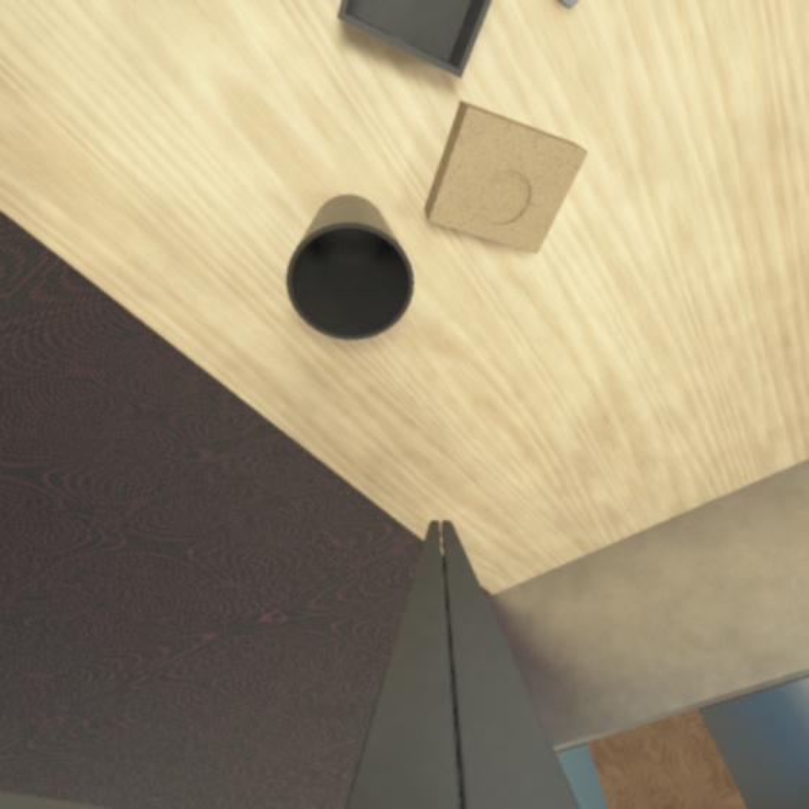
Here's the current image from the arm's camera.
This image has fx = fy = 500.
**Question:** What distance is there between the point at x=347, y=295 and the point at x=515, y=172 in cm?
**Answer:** 13.8 cm

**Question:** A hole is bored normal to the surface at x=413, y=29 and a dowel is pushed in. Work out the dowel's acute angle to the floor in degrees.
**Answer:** 90°

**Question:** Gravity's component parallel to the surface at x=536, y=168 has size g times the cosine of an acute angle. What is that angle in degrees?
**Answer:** 90°

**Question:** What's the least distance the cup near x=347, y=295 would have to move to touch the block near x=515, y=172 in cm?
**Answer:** 2.6 cm

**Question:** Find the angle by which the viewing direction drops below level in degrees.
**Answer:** 50°

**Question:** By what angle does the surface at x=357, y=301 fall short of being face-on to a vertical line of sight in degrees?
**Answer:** 82°

